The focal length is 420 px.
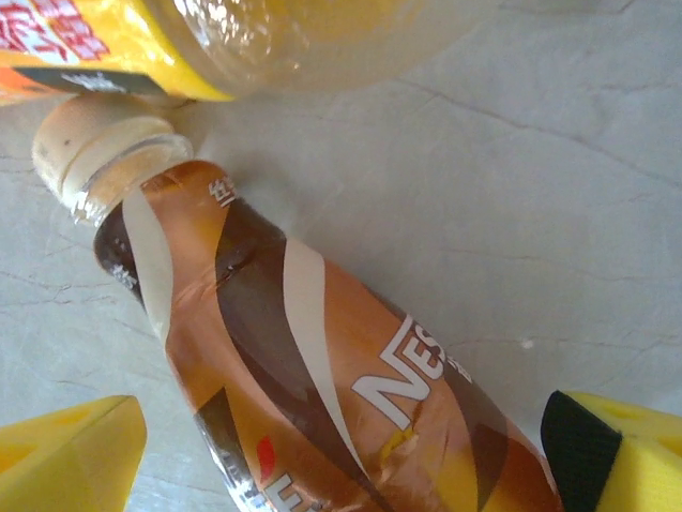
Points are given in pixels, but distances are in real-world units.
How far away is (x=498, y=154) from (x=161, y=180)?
79mm

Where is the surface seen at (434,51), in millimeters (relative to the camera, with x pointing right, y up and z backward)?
(22, 48, -99)

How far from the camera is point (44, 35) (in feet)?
0.209

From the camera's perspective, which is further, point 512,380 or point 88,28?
point 512,380

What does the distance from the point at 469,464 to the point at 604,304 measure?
2.52 inches

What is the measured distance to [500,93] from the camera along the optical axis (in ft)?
0.326

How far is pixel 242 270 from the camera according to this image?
0.271ft

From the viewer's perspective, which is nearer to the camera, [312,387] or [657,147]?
[312,387]

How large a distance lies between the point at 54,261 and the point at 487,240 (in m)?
0.140

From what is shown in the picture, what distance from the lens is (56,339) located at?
0.500 ft

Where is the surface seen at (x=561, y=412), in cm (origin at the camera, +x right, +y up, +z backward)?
(4.6, -3.2, -8.6)

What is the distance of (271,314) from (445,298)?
0.057 metres

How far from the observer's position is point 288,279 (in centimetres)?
8.3

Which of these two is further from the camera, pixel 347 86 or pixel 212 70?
pixel 347 86

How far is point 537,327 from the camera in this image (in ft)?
0.376

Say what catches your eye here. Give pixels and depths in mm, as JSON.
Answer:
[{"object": "brown bottle", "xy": [321, 364], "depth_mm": 75}]

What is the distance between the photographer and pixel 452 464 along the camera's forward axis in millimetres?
71

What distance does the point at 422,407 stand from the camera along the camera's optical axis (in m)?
0.074
